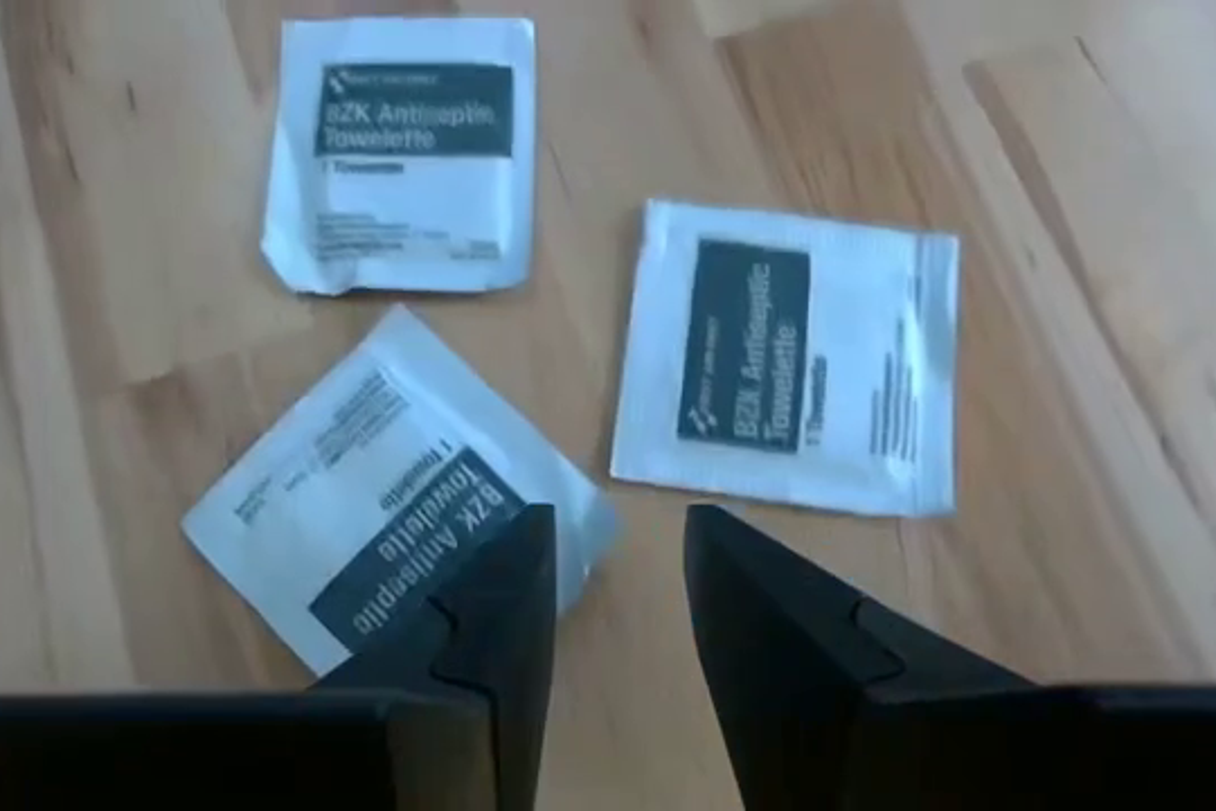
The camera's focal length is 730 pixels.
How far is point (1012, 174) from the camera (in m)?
0.124
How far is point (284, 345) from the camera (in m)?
0.124
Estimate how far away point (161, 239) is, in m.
0.130
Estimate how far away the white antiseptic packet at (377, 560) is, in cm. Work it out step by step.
True size ≈ 5.1 cm
Opposite edges: (291, 647), (521, 416)
Size in the image = √((521 - 291)² + (647 - 416)²) = 326 px
Depth = focal length · true size / size in the image = 730 · 5.1 / 326 = 11.4 cm
